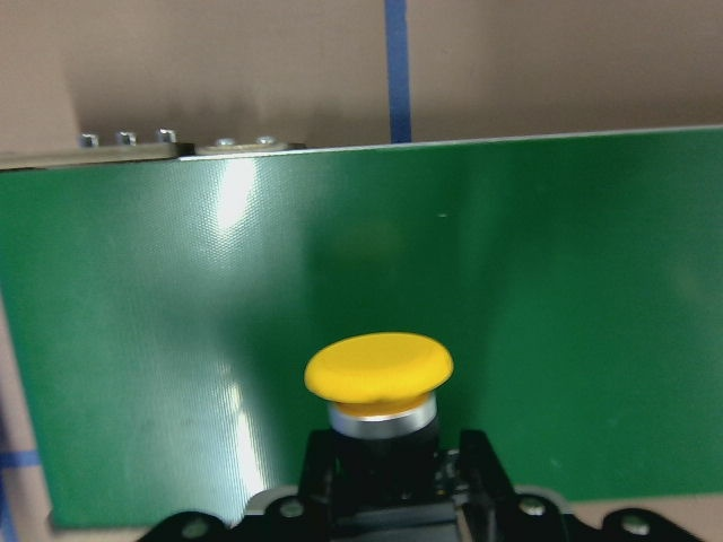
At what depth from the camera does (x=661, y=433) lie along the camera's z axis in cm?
21.3

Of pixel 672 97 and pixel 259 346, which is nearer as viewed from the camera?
pixel 259 346

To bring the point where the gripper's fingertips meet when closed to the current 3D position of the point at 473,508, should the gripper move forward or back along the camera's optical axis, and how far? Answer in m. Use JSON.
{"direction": "back", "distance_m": 0.021}

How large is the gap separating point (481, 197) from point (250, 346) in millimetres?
105

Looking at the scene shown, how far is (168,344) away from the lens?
8.04 inches

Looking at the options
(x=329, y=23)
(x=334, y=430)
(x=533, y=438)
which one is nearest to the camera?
(x=334, y=430)

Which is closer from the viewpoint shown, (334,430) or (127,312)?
(334,430)

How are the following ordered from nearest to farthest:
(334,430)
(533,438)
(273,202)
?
1. (334,430)
2. (273,202)
3. (533,438)

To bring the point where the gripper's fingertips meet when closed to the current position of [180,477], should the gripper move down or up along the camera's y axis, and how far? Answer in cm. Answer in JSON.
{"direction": "down", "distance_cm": 2.7}

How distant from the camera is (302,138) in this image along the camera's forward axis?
9.95 inches

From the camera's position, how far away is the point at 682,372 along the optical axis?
0.207m

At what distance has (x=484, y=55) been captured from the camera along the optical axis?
245 mm

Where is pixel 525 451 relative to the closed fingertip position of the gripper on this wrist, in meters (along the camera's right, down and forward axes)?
(0.054, 0.015, 0.054)

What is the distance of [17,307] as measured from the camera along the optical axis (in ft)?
0.657

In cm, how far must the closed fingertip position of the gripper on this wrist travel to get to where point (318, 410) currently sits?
5.9

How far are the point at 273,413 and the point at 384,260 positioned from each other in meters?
0.077

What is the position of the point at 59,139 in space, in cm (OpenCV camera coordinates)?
(-14.7, -6.4, 25.2)

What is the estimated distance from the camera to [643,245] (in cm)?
19.6

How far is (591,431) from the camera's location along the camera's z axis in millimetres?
213

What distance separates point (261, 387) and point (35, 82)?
0.181 metres

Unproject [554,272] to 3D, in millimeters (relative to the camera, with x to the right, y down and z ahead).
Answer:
(72, 0, 199)

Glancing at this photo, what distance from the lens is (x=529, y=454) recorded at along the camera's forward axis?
0.215 meters

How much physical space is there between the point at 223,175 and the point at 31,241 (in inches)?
3.02

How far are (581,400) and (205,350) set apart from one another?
15.1 centimetres

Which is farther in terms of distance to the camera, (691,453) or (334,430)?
(691,453)

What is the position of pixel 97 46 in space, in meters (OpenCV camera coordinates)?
(-0.124, -0.105, 0.242)

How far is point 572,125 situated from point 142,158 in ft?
0.635
